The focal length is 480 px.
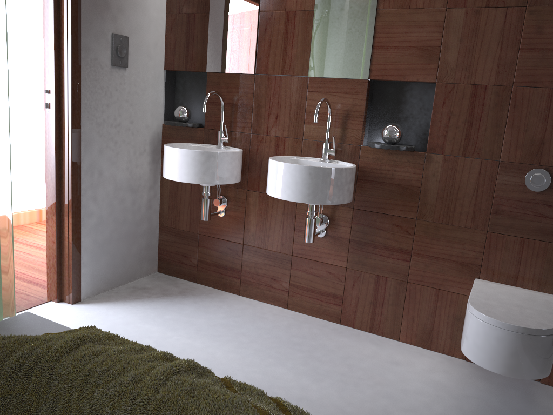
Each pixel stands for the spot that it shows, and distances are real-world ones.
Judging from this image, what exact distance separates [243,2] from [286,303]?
5.42ft

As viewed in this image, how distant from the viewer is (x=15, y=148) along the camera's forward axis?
3797 millimetres

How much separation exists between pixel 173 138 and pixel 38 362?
2.00 m

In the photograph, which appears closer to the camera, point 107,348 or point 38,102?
point 107,348

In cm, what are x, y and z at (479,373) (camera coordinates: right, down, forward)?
(92, 75, 218)

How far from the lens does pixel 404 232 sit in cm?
233

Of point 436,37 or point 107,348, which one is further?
point 436,37

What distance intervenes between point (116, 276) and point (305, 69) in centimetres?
158

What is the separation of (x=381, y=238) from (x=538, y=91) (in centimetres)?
94

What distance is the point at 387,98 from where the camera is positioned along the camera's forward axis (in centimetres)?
239

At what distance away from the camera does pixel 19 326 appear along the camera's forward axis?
1.32m

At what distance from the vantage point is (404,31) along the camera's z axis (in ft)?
7.22

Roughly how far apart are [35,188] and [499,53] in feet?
11.8

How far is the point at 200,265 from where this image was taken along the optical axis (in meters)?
2.94

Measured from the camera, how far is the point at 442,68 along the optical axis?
2.15m

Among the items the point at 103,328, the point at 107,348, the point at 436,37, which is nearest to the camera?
the point at 107,348

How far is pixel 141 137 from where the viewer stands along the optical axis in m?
2.78

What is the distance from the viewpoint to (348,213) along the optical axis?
2.45 metres

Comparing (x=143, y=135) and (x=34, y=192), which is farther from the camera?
(x=34, y=192)

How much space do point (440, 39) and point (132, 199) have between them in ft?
6.07

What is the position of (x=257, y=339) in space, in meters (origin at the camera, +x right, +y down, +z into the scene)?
(-0.09, 0.64, 2.32)

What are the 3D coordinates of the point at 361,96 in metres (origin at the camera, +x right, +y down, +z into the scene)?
(0.41, -0.54, 2.33)

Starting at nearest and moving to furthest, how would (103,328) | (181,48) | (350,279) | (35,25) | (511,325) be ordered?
1. (511,325)
2. (103,328)
3. (350,279)
4. (181,48)
5. (35,25)
